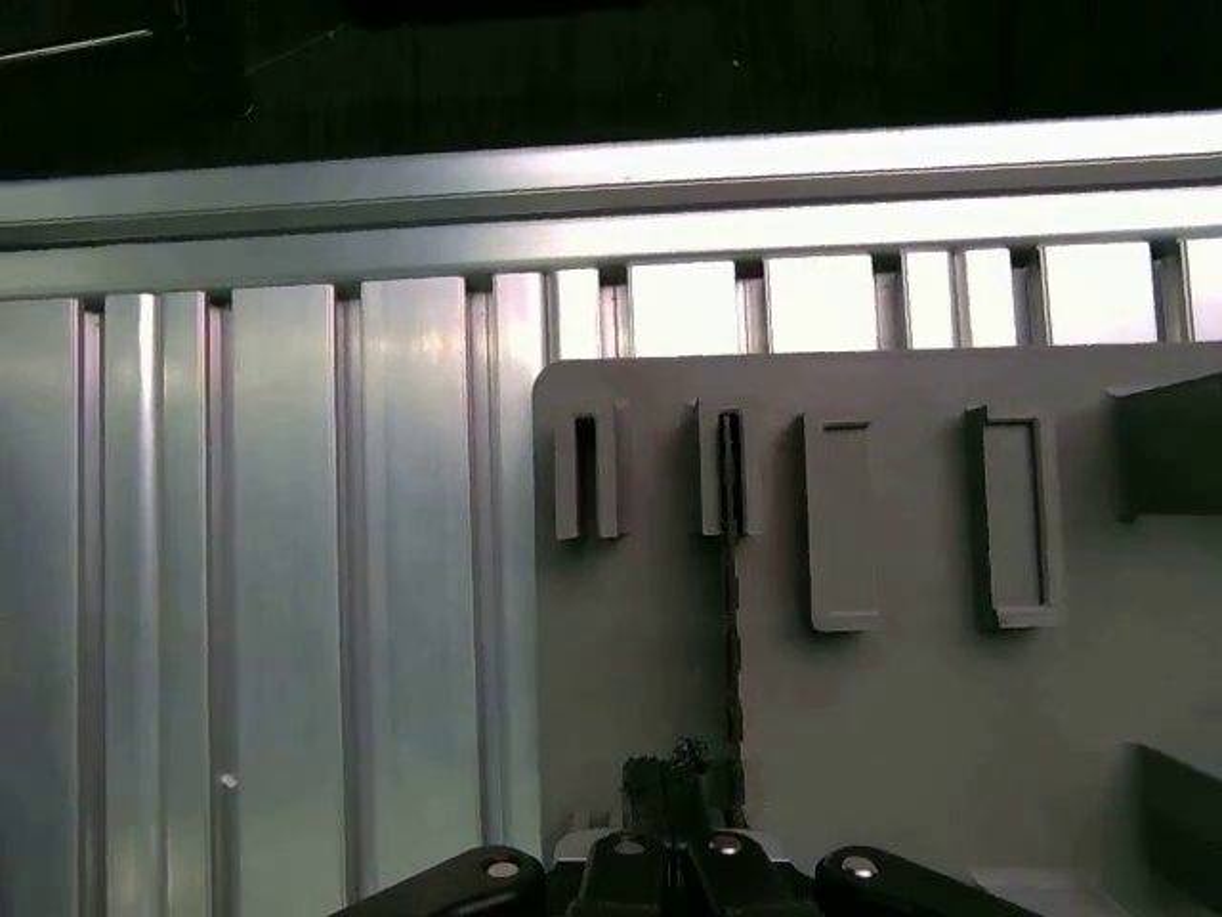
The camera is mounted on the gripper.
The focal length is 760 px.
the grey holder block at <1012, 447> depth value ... 0.20 metres.
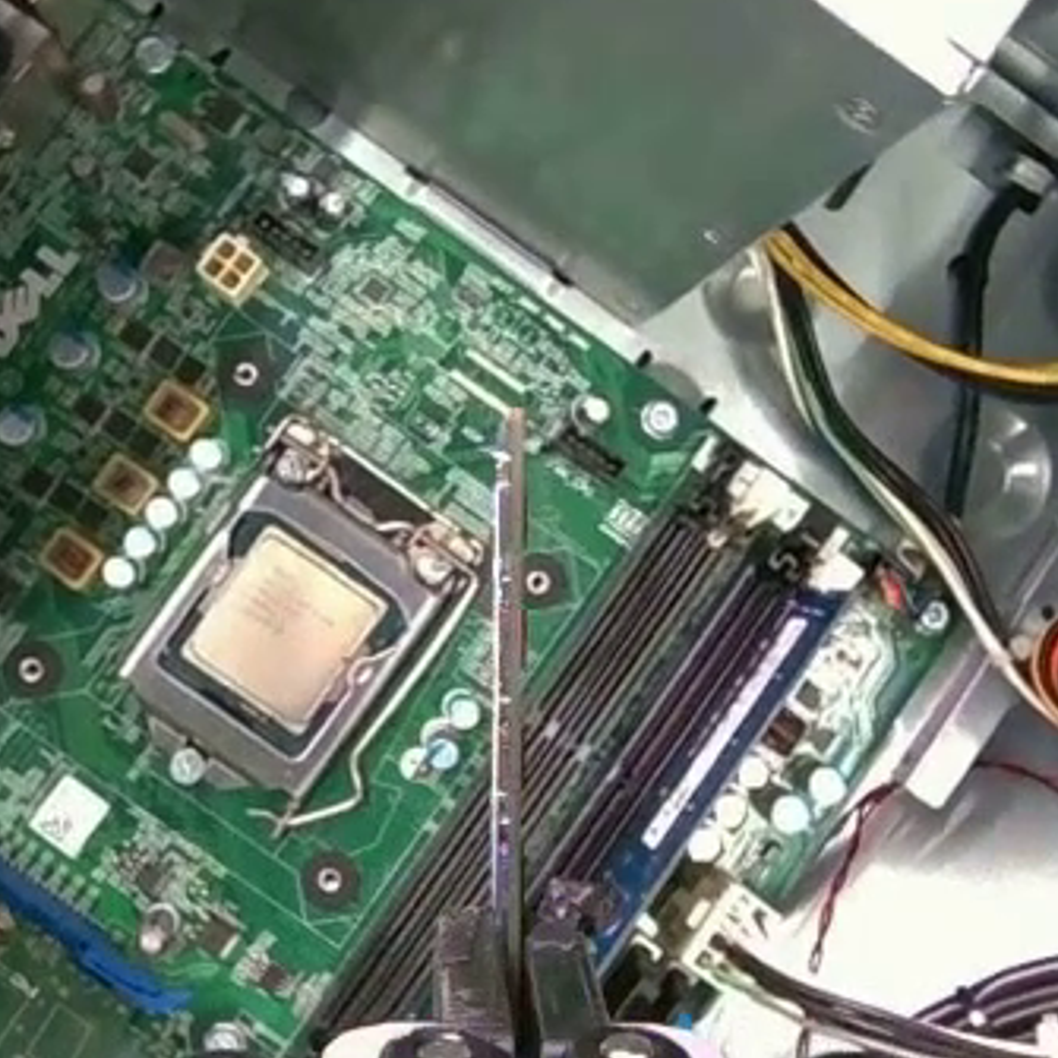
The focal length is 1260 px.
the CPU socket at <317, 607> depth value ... 0.26 metres.
